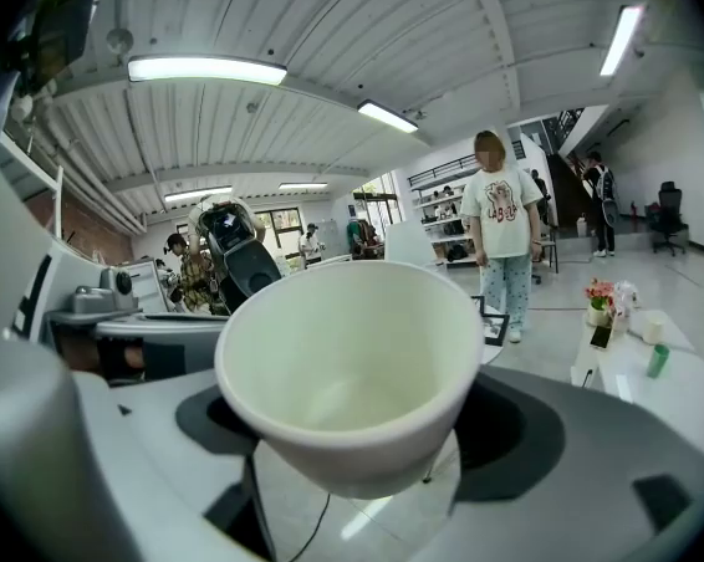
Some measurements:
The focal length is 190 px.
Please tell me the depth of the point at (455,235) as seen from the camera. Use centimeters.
The depth is 343.5 centimeters.
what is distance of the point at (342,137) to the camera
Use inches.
That's 110.2 inches.
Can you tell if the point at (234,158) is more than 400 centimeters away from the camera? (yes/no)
no
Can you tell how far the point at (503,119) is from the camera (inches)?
Its depth is about 84.7 inches.
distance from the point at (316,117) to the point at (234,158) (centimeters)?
roughly 154.0 centimeters
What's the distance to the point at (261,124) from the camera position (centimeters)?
The point at (261,124) sits about 193.7 centimeters away.
